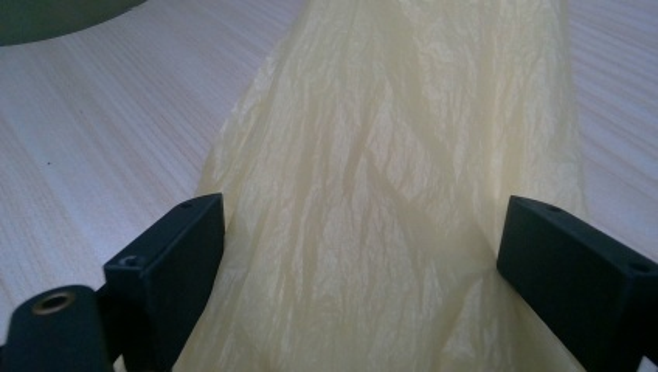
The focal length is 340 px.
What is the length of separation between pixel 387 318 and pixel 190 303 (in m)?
0.046

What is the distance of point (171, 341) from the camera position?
0.212ft

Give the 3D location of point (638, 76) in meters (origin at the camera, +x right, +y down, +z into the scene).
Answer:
(0.130, -0.046, 0.140)

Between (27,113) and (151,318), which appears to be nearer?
(151,318)

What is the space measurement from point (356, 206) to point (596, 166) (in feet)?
0.299

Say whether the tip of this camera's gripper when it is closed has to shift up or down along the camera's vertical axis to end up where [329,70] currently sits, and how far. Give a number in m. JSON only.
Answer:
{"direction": "up", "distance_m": 0.050}

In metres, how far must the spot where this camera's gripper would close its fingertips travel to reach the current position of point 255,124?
0.043

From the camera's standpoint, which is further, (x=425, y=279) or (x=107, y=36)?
(x=107, y=36)

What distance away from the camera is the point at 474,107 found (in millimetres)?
118

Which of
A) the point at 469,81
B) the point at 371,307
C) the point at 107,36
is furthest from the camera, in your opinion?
the point at 107,36

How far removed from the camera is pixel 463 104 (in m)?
0.119

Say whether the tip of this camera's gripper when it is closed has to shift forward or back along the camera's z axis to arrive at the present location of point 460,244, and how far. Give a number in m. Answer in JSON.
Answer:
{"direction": "back", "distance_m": 0.020}

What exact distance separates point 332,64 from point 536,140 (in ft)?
0.250

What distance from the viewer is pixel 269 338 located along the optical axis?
8.0cm

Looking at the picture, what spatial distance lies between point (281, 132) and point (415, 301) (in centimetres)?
6.4

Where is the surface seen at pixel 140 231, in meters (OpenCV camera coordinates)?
(-0.060, 0.015, 0.107)

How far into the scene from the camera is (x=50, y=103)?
132 mm

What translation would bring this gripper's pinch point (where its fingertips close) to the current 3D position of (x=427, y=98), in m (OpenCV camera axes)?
(0.027, -0.038, 0.008)

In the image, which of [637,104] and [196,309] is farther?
[637,104]

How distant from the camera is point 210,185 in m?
0.102

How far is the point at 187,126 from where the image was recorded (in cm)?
12.7

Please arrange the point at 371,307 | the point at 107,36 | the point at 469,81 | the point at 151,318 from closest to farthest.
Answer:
the point at 151,318 → the point at 371,307 → the point at 469,81 → the point at 107,36

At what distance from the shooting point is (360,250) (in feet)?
0.301

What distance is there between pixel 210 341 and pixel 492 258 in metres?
0.075

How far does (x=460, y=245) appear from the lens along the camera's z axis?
92mm

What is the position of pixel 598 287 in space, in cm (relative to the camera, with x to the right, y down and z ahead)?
(4.9, 1.8, 6.1)
